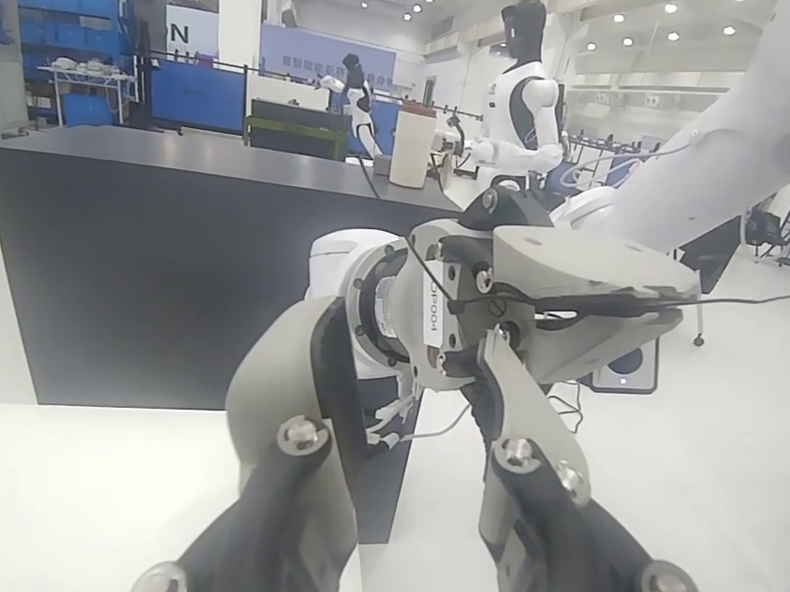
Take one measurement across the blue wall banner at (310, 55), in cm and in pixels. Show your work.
Actual size ≈ 181.4 cm
Edge pixels: (261, 46), (393, 71)
Size in pixels = √((393 − 261)² + (71 − 46)²) = 134 px
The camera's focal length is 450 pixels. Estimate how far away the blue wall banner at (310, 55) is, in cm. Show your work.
Depth = focal length × actual size ÷ size in pixels = 450 × 181.4 ÷ 134 = 609.2 cm
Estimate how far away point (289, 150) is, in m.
3.272
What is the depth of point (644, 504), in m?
1.642
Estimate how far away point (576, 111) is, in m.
6.793
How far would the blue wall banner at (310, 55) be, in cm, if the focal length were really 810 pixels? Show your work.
Depth = focal length × actual size ÷ size in pixels = 810 × 181.4 ÷ 134 = 1096.5 cm
